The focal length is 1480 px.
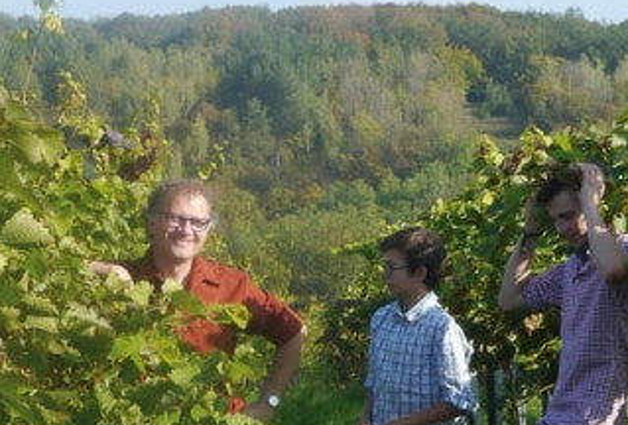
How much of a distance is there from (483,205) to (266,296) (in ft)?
15.5

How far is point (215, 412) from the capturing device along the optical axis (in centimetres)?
308

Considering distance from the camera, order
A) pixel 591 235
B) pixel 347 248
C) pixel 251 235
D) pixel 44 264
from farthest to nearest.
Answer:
1. pixel 251 235
2. pixel 347 248
3. pixel 591 235
4. pixel 44 264

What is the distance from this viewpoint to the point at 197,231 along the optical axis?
436cm

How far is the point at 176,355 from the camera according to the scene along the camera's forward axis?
3021mm

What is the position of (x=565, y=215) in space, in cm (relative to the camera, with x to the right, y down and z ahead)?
(82, 1, 488)

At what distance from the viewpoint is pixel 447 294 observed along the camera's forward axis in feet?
32.7

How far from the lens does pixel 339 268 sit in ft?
195

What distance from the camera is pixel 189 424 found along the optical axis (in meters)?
3.05

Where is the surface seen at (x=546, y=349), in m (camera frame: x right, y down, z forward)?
(1.22, 0.72, 7.88)

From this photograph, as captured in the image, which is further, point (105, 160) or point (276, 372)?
point (105, 160)

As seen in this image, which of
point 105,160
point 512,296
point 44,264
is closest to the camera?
point 44,264

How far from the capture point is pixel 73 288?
283 cm

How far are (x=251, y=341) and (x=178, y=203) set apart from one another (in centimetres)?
83

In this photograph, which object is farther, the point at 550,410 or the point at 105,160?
the point at 105,160

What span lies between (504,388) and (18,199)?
29.5 ft

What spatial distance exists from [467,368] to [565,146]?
1.03m

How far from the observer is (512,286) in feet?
17.8

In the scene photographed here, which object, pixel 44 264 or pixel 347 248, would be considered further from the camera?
pixel 347 248

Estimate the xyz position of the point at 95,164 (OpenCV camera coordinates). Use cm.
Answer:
(-162, -36, 1089)

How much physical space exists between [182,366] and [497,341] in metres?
6.66

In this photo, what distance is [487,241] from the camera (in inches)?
244

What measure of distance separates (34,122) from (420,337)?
10.9 ft
